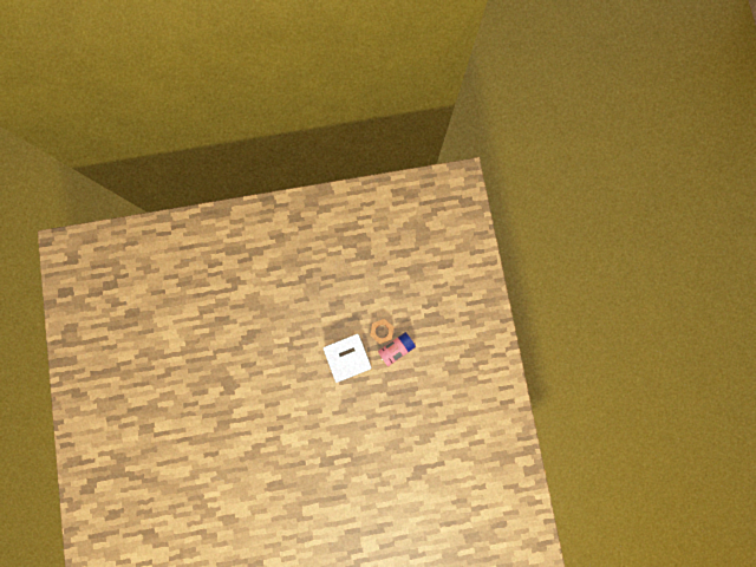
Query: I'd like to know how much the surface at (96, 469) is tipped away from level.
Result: approx. 0 deg
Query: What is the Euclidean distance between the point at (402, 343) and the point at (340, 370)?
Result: approx. 12 centimetres
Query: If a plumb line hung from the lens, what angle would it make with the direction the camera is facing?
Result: approx. 8 deg
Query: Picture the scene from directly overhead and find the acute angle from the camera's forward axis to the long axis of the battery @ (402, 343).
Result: approx. 57 deg
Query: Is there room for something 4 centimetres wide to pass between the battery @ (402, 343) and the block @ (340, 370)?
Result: nope
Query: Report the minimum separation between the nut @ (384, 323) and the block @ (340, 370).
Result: approx. 2 centimetres
